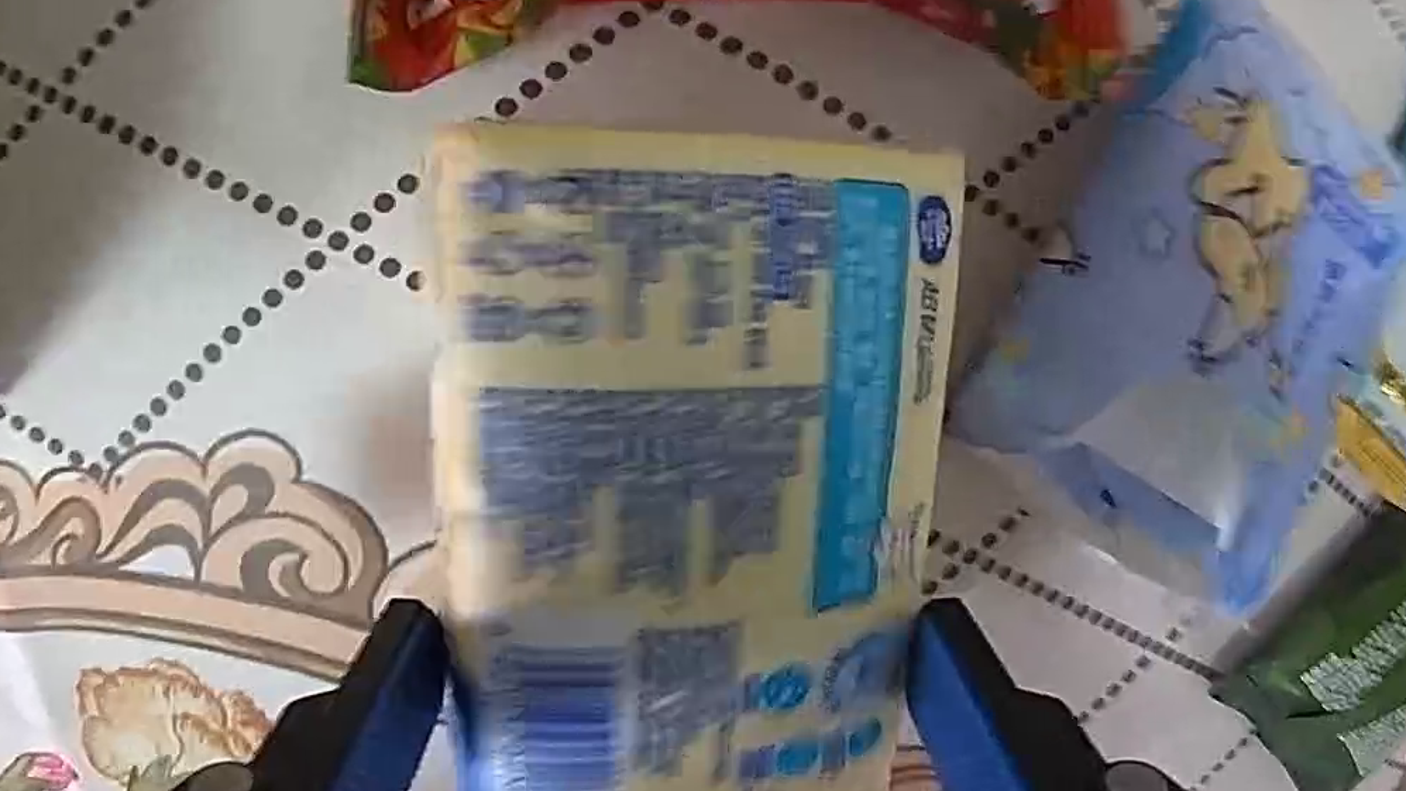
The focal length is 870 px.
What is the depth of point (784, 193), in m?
0.083
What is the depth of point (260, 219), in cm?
11.5
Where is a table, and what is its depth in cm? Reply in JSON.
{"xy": [210, 215], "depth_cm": 11.4}
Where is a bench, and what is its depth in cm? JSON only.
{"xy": [168, 17], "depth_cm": 10.6}
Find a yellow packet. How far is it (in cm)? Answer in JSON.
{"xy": [683, 412], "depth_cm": 8.6}
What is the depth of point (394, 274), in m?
0.120
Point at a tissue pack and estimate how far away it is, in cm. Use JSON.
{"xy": [1212, 299], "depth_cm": 10.8}
